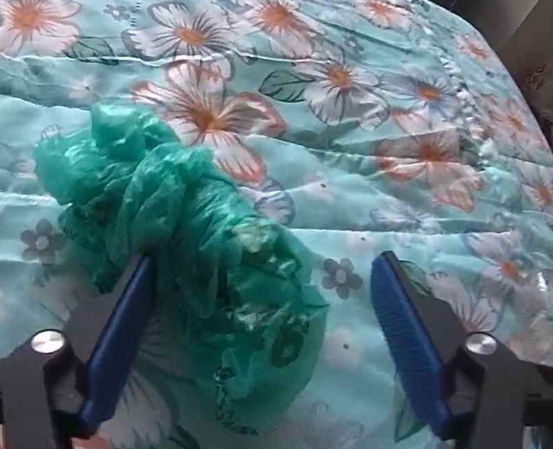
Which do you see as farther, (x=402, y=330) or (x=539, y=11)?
(x=539, y=11)

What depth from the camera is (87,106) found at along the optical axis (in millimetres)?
174

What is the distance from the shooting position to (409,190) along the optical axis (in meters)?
0.224

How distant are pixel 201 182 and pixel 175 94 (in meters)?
0.091

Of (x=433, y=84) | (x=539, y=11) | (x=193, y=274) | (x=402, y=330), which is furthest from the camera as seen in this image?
(x=539, y=11)

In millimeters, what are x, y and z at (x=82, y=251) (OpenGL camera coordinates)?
(-69, -12, -139)

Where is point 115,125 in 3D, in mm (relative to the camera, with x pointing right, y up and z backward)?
(-52, 31, -126)

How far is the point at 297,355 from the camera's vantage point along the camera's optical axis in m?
0.110

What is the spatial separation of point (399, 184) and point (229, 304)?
0.143 meters

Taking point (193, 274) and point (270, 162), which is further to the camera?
point (270, 162)

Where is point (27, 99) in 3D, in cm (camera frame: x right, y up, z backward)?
(-11.5, 5.4, -16.3)

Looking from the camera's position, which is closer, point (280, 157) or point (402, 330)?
point (402, 330)

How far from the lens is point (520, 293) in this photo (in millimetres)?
213

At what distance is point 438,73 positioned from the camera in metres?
0.288

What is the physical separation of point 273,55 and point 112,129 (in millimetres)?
138

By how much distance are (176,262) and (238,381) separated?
0.127ft

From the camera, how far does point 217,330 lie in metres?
0.116

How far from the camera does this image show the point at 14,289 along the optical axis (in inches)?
5.00

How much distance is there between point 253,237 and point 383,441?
104mm

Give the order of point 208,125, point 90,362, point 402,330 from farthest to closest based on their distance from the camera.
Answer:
1. point 208,125
2. point 402,330
3. point 90,362

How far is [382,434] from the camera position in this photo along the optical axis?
5.93 inches

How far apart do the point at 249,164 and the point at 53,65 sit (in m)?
0.112

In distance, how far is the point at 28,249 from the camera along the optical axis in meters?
0.135
